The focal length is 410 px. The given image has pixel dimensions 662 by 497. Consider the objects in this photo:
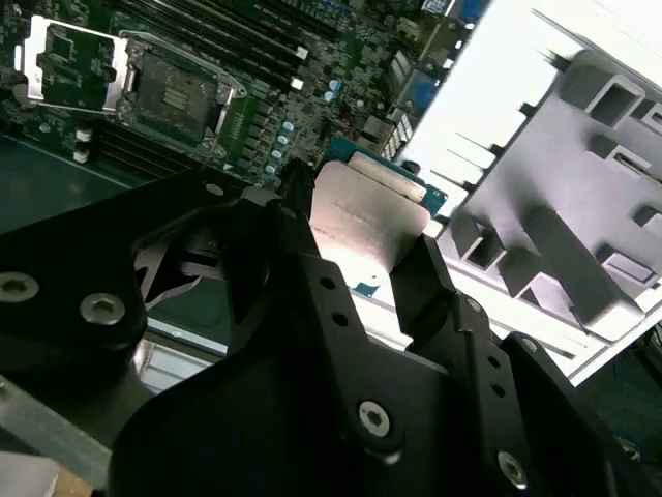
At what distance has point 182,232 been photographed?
0.097 meters

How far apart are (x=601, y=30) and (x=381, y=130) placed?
0.178 meters

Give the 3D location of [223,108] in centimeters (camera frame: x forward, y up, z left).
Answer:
(32.7, 11.0, 8.5)

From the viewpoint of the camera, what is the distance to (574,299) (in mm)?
291

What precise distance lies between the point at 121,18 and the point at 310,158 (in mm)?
176

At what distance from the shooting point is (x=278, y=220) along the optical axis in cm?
10.7

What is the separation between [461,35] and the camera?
0.200 m

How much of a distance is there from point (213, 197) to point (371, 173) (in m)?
0.060

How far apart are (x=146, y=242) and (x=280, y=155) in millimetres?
270

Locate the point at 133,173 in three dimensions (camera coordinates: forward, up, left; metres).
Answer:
(0.366, 0.064, 0.176)

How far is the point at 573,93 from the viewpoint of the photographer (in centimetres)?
31.0

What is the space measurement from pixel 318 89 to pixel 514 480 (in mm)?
304

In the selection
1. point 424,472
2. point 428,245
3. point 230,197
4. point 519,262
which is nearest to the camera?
point 424,472

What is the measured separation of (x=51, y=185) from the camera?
32.6cm

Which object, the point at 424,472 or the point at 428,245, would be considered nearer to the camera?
the point at 424,472

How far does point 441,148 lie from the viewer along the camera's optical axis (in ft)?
0.614

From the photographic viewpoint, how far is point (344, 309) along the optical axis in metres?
0.084

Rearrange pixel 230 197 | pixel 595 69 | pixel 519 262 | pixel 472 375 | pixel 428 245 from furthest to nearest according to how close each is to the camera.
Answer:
1. pixel 519 262
2. pixel 595 69
3. pixel 428 245
4. pixel 230 197
5. pixel 472 375

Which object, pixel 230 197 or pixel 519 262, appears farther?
pixel 519 262

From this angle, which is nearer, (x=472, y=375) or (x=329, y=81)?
(x=472, y=375)

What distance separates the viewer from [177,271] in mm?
105

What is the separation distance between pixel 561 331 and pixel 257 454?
489 mm

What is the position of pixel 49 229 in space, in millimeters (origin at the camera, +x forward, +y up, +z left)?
(73, 3, 51)
